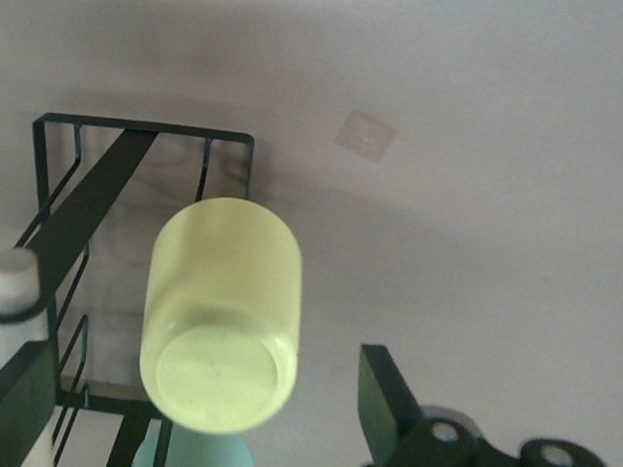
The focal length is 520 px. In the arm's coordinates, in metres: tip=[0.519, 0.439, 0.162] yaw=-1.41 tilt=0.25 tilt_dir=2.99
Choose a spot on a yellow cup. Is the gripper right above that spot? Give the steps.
Yellow cup: pixel (224, 318)
Where the gripper would land: (219, 314)
Error right in the image ≈ 0.001 m
Error up in the image ≈ -0.001 m
Image right, in the arm's axes = (cos(yaw), sin(yaw)) = (cos(-1.41), sin(-1.41)) = (0.160, -0.987)
Image up, in the arm's axes = (-sin(yaw), cos(yaw)) = (0.987, 0.160)
Move = error right × image right + error up × image up = 0.001 × (0.160, -0.987) + (-0.001) × (0.987, 0.160) = (-0.001, -0.001) m
Goal = tip + move = (0.519, 0.439) + (-0.001, -0.001) = (0.518, 0.438) m
Length of the move = √((-0.001)² + (-0.001)²) = 0.001 m
Lined up (within 0.02 m)? 0.001 < 0.02, so yes
